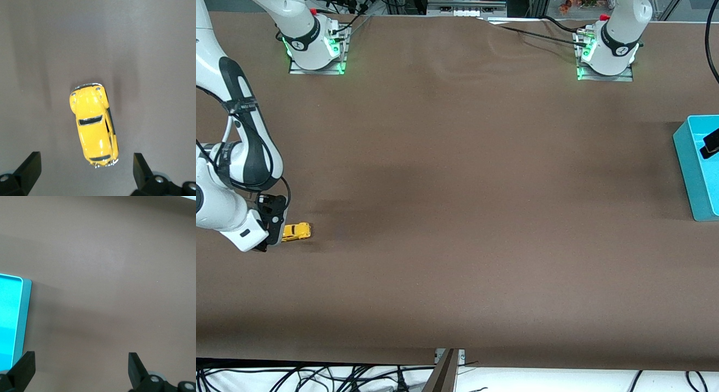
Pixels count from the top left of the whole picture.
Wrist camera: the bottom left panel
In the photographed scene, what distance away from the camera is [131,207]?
552mm

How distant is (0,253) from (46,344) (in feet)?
1.216

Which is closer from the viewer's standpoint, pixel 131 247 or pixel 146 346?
pixel 131 247

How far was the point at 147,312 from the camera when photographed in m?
0.596

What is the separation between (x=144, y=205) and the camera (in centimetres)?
55.3

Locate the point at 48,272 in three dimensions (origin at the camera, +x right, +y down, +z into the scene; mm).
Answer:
(-179, -77, 564)

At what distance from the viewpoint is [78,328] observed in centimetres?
59.0

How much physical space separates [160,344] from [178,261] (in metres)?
0.315

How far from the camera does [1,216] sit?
1.757 ft

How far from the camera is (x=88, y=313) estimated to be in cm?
58.6

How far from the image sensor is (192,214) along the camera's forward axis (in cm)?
56.4

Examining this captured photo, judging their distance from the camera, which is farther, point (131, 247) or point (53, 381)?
point (53, 381)

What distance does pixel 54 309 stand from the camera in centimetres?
57.9

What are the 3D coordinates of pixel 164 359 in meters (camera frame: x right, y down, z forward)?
(0.258, 0.257, 0.619)

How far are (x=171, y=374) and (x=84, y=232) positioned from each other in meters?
0.636

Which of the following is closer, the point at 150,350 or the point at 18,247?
the point at 18,247

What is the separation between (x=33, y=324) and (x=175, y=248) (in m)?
0.588

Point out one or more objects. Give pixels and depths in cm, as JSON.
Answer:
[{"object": "teal bin", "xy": [22, 318], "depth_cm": 52.8}]
